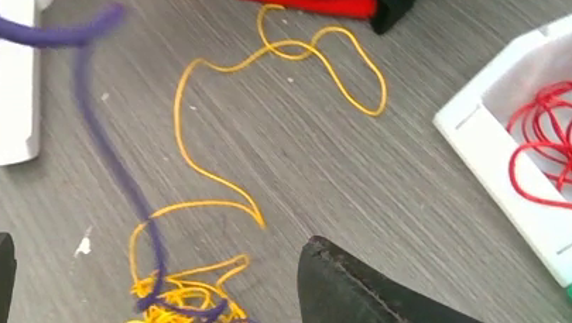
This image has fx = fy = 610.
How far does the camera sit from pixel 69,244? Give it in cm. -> 39.1 centimetres, roughly.
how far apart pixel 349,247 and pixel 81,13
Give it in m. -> I get 0.293 metres.
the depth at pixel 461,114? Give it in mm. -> Depth: 391 millimetres.
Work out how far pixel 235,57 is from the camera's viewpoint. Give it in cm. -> Approximately 46.7 centimetres.
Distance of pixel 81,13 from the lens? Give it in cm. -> Around 49.4 centimetres.
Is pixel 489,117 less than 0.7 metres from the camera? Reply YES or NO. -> YES
